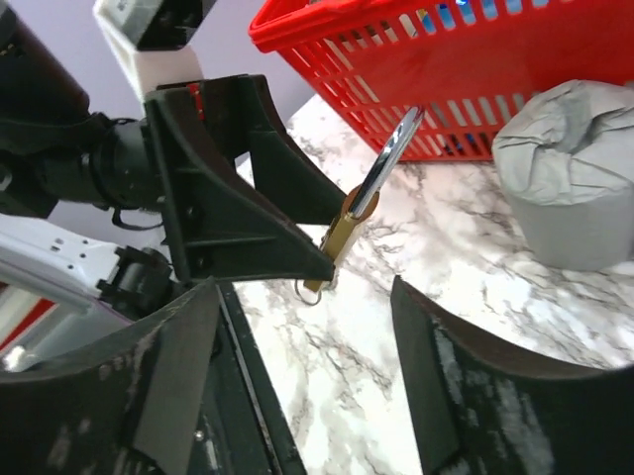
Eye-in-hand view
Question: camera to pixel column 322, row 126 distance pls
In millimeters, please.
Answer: 674

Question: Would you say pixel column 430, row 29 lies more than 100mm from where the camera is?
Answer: yes

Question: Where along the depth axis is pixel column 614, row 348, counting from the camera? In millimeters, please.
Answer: 290

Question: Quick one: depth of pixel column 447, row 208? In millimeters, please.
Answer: 441

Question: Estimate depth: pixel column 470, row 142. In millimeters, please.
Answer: 415

